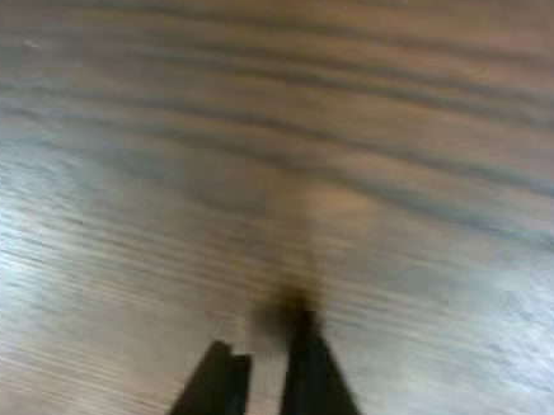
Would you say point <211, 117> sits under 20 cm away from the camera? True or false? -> True.
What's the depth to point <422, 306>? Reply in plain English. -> Roughly 9.1 cm from the viewpoint.
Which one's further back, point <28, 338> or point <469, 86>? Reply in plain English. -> The more distant is point <28, 338>.
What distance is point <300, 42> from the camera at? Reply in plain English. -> 7.3 cm.
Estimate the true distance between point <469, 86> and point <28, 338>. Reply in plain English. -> Approximately 12.3 cm.
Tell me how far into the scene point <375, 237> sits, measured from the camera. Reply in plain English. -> Roughly 8.6 cm from the viewpoint.
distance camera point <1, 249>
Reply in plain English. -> Around 9.8 cm.
